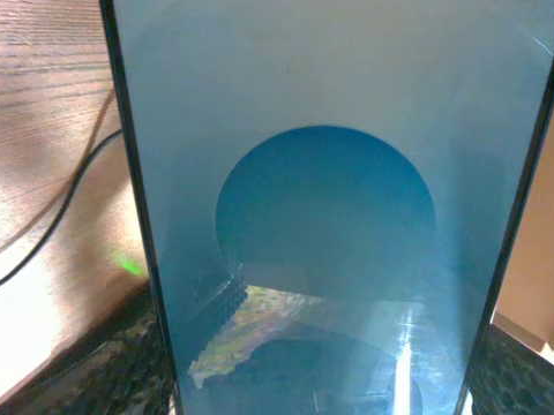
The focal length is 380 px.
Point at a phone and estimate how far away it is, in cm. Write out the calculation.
Pixel: (336, 119)
Opposite edges: (137, 207), (522, 207)
Apparent span = 522 - 137 = 385 px
Physical span ~ 7.8 cm
Distance = focal length * physical span / apparent span = 380 * 7.8 / 385 = 7.7 cm
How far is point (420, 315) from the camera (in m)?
0.086
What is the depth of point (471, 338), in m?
0.087
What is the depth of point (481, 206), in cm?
7.6
